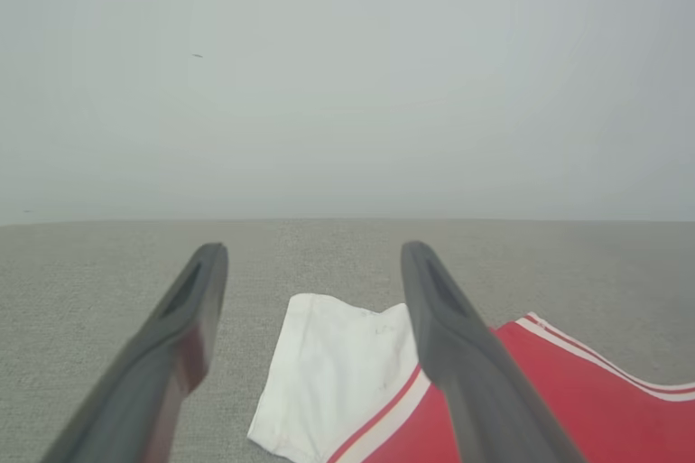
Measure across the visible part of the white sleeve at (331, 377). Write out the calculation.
Actual size ≈ 8.1 cm
Opposite edges: (273, 359), (391, 397)
Size in pixels = √((391 − 273)² + (397 − 359)²) = 124 px
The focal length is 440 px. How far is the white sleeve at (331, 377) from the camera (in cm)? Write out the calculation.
Depth = focal length × actual size ÷ size in pixels = 440 × 8.1 ÷ 124 = 28.7 cm
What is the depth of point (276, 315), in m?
0.348
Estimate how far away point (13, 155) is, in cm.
61.6
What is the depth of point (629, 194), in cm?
74.4
